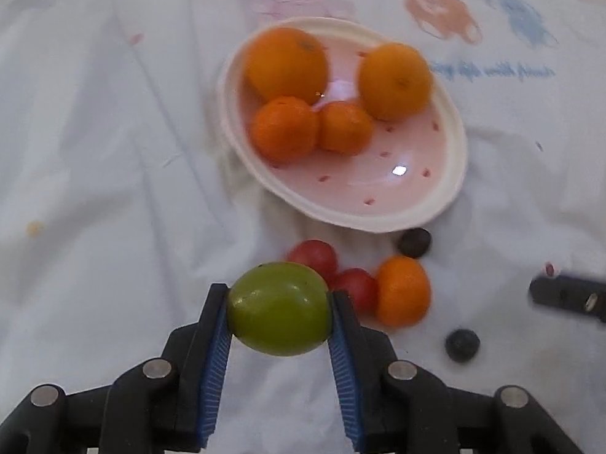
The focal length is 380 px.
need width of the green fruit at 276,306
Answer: 3.0 cm
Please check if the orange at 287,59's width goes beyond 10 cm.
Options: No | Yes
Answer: No
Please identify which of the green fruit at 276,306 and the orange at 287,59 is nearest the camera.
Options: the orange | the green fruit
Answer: the green fruit
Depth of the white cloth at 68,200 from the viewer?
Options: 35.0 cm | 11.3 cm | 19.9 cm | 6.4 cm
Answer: 19.9 cm
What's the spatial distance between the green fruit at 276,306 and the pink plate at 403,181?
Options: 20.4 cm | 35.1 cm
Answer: 20.4 cm
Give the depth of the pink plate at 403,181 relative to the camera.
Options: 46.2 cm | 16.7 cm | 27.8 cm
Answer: 27.8 cm
